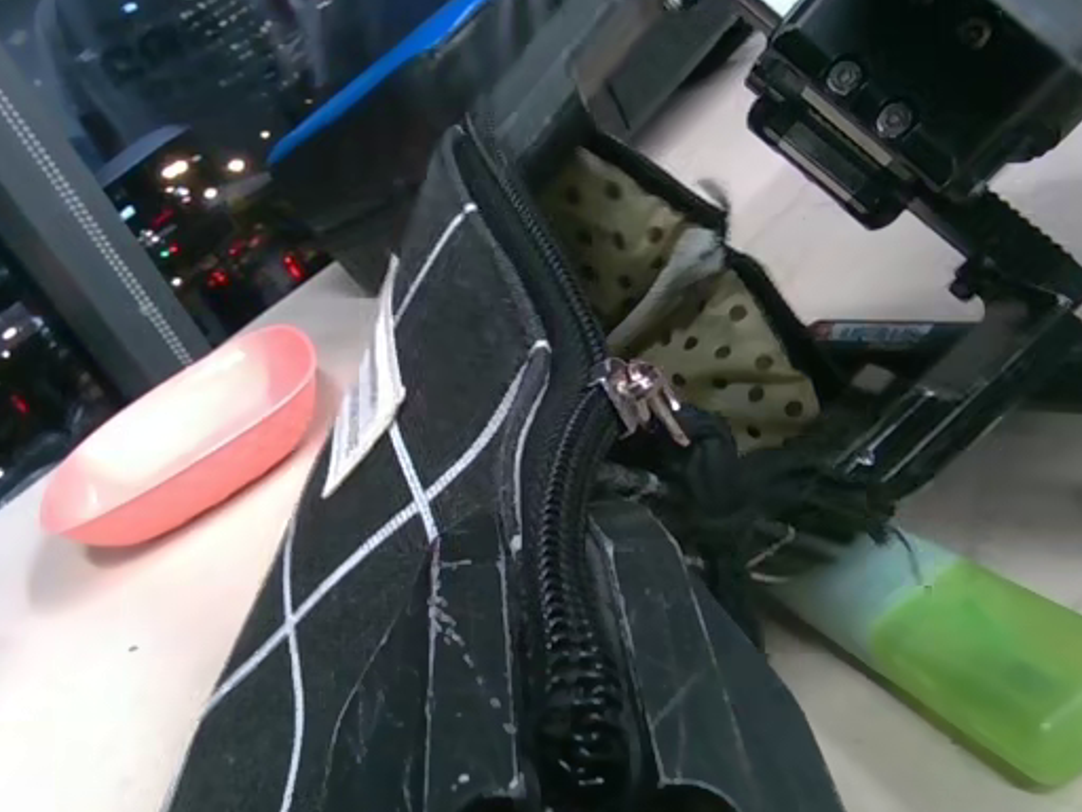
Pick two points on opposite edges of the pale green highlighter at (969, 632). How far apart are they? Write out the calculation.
Real size ~ 2.6 cm
Endpoints: (922, 707), (1003, 580)
Size in pixels = sqrt((1003 - 922)**2 + (707 - 580)**2) = 151 px
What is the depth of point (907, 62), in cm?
13.5
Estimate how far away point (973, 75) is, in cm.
13.1
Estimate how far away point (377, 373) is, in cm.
14.2
